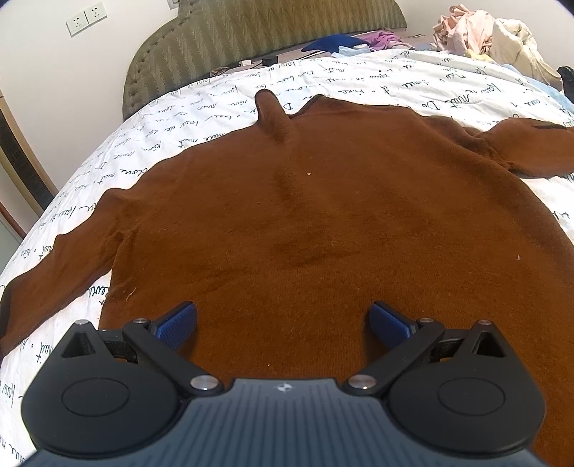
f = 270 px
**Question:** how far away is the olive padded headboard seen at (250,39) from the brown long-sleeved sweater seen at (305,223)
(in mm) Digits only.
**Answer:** 1261

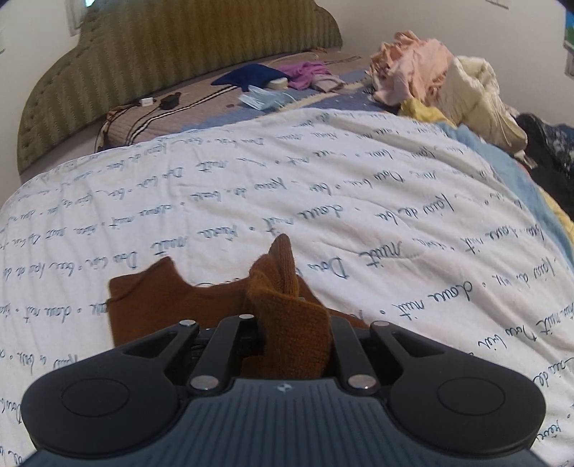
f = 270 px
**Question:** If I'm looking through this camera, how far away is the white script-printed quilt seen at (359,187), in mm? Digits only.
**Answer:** 330

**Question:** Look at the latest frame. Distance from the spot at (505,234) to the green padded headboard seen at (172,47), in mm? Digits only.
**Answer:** 1243

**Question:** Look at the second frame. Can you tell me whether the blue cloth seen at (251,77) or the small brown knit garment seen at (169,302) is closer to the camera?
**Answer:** small brown knit garment

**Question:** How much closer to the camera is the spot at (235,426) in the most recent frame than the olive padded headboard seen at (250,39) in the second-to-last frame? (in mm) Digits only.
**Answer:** 974

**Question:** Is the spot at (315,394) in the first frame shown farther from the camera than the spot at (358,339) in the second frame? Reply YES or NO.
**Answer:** NO

